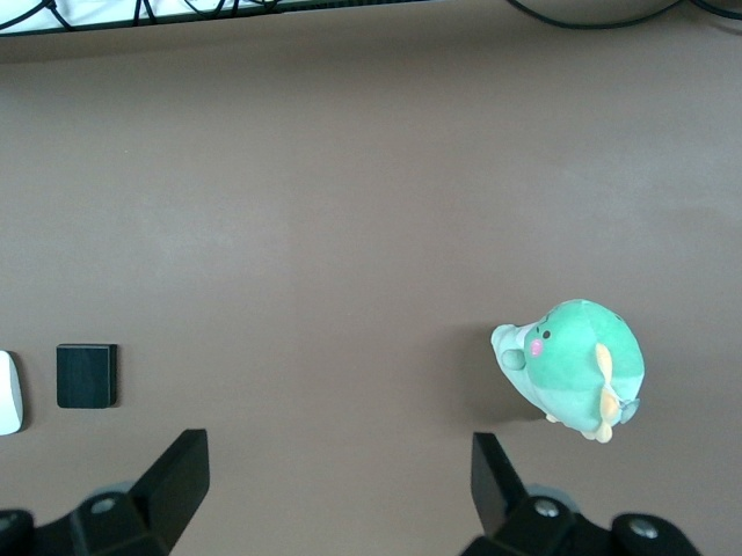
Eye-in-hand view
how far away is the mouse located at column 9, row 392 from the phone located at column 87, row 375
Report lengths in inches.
4.1 in
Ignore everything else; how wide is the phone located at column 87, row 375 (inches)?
3.1 in
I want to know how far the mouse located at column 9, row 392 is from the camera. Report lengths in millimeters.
586 mm
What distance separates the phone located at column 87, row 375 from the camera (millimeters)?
585 mm
